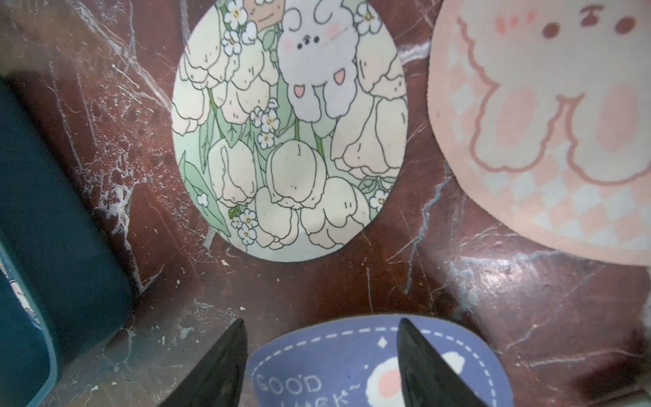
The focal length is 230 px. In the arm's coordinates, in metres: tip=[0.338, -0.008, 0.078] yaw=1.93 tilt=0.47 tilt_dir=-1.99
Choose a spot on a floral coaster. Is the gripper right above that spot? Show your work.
Floral coaster: at (292, 134)
Going straight down, the gripper lands at: (354, 265)
Offset right in the image ≈ -0.043 m
Offset up in the image ≈ 0.084 m
Image right, in the arm's axes = (cos(yaw), sin(yaw)) = (cos(1.93), sin(1.93)) = (-0.352, 0.936)
Image up, in the arm's axes = (-sin(yaw), cos(yaw)) = (-0.936, -0.352)
Move = offset right × image right + offset up × image up = -0.043 × (-0.352, 0.936) + 0.084 × (-0.936, -0.352) = (-0.063, -0.070) m
New position = tip + move = (0.338, -0.008) + (-0.063, -0.070) = (0.275, -0.078) m
Distance to move = √((-0.063)² + (-0.070)²) = 0.094 m
Lined up (within 0.02 m)? 0.094 ≥ 0.02, so no
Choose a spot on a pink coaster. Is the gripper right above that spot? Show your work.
Pink coaster: at (549, 123)
Going straight down, the gripper lands at: (354, 265)
Offset right in the image ≈ 0.093 m
Offset up in the image ≈ 0.084 m
Image right, in the arm's axes = (cos(yaw), sin(yaw)) = (cos(1.93), sin(1.93)) = (-0.352, 0.936)
Image up, in the arm's axes = (-sin(yaw), cos(yaw)) = (-0.936, -0.352)
Move = offset right × image right + offset up × image up = 0.093 × (-0.352, 0.936) + 0.084 × (-0.936, -0.352) = (-0.111, 0.057) m
New position = tip + move = (0.338, -0.008) + (-0.111, 0.057) = (0.227, 0.049) m
Distance to move = √((-0.111)² + 0.057²) = 0.125 m
Lined up (within 0.02 m)? 0.125 ≥ 0.02, so no
